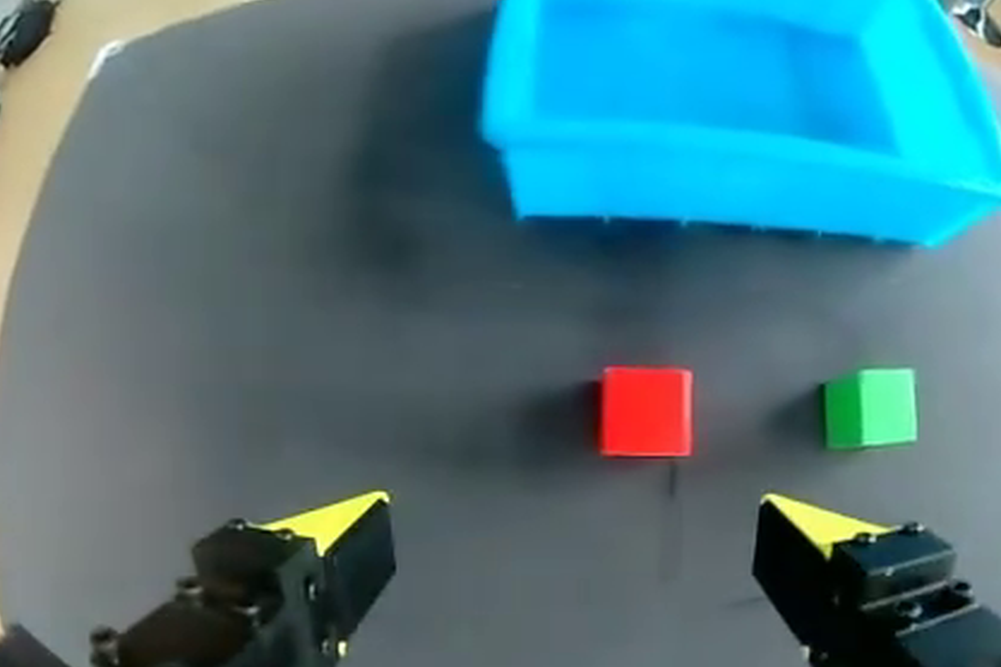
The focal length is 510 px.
Prompt: Would a coin placed midway between the small red cube at (649,401) and the green cube at (872,404) be on the left of the green cube at (872,404) in the photo? Format: JSON
Response: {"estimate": "yes"}

Prompt: Suppose the green cube at (872,404) stays put and the small red cube at (649,401) gets nudged toward it. Seen from the camera, does the small red cube at (649,401) slide right or left? Format: JSON
Response: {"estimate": "right"}

